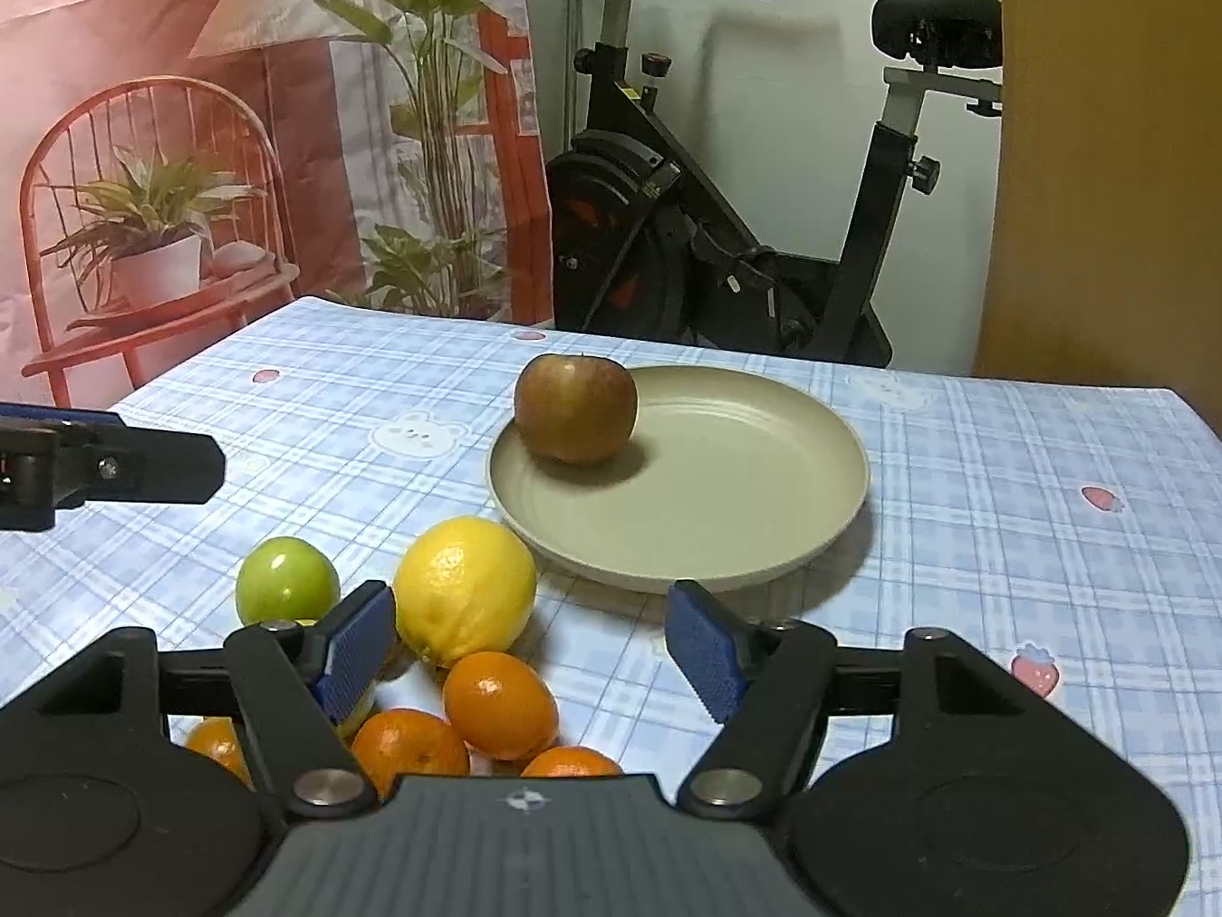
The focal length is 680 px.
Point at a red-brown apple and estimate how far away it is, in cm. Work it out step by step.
Position in the image: (574, 409)
Opposite edges: (514, 408), (637, 414)
Span in pixels = √((637 - 514)² + (414 - 408)²) = 123 px
Real span ≈ 6.3 cm
Depth = focal length · real span / span in pixels = 680 · 6.3 / 123 = 34.8 cm
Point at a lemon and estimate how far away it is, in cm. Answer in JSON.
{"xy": [466, 590], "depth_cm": 23.7}
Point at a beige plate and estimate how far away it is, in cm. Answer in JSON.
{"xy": [758, 499], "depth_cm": 32.1}
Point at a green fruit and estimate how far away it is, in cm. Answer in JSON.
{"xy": [287, 581], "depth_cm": 25.7}
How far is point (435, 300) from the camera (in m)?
1.142
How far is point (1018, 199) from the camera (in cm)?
42.7
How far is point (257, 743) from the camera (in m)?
0.065
